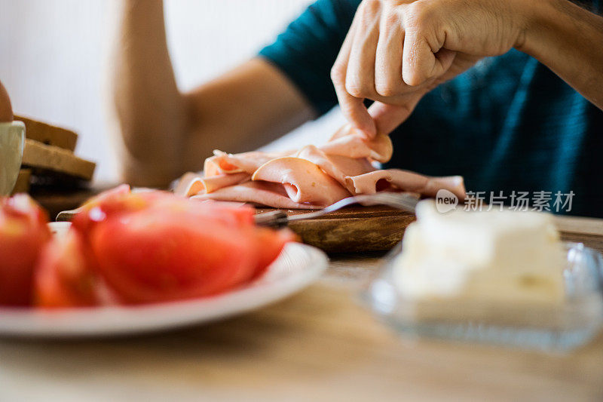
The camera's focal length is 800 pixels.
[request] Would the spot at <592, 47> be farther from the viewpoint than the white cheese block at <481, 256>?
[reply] yes
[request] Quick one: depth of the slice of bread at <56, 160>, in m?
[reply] 0.822 metres
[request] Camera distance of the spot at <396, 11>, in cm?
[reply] 69.4 centimetres
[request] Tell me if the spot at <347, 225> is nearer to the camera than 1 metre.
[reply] yes
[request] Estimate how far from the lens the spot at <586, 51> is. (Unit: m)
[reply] 0.786 metres
